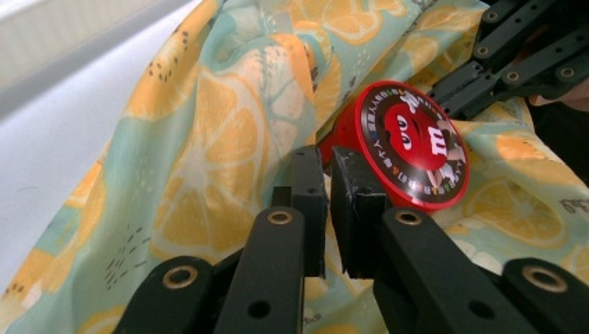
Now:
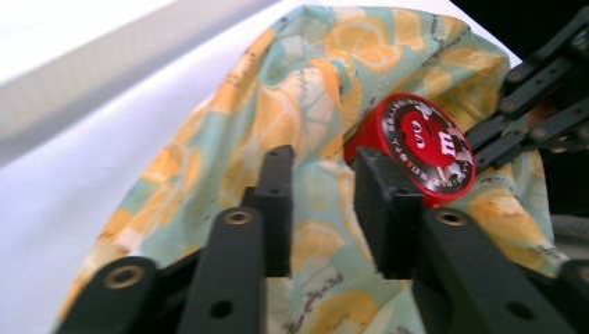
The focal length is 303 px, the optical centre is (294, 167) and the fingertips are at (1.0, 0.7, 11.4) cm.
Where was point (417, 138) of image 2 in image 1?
[403, 137]
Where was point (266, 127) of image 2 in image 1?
[213, 129]
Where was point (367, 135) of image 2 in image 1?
[344, 135]
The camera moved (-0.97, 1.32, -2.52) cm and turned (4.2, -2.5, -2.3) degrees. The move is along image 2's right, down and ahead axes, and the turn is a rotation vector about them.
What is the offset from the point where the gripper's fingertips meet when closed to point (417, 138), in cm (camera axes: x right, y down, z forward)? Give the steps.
Same point in image 1: (403, 137)
Lens distortion: small
Corrected for the turn = (403, 137) rotated by (-4.2, 2.5, 2.3) degrees = (418, 164)
Disparity in y = 164 − 138 = 26 px
Pixels from centre = 164 − 167 = -3 px
Depth = (focal length × move down − pixels from centre × move ahead) ÷ disparity = (303 × 1.32 − (-3) × (-2.52)) ÷ 26 = (399.96 − 7.56) ÷ 26 = 392.4 ÷ 26 = 15.1 cm
Right of the camera = (x − centre x) × depth ÷ focal length = (417 − 294) × 15.1 ÷ 303 = 6.1 cm
Down from the camera = (y − centre y) × depth ÷ focal length = (138 − 167) × 15.1 ÷ 303 = -1.4 cm
Offset = (right, down, depth) − fingertips = (6.1, -1.4, 15.1) − (1.0, 0.7, 11.4) = (5.1, -2.1, 3.7) cm
Between the fingers? no
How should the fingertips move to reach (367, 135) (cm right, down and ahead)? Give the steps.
Same point in image 1: (344, 135)
Lens distortion: small
Corrected for the turn = (344, 135) rotated by (-4.2, 2.5, 2.3) degrees = (358, 159)
Disparity in y = 159 − 135 = 24 px
Pixels from centre = 159 − 167 = -8 px
Depth = (focal length × move down − pixels from centre × move ahead) ÷ disparity = (303 × 1.32 − (-8) × (-2.52)) ÷ 24 = (399.96 − 20.16) ÷ 24 = 379.8 ÷ 24 = 15.8 cm
Right of the camera = (x − centre x) × depth ÷ focal length = (367 − 294) × 15.8 ÷ 303 = 3.8 cm
Down from the camera = (y − centre y) × depth ÷ focal length = (135 − 167) × 15.8 ÷ 303 = -1.7 cm
Offset = (right, down, depth) − fingertips = (3.8, -1.7, 15.8) − (1.0, 0.7, 11.4) = (2.8, -2.4, 4.4) cm
Between the fingers? no
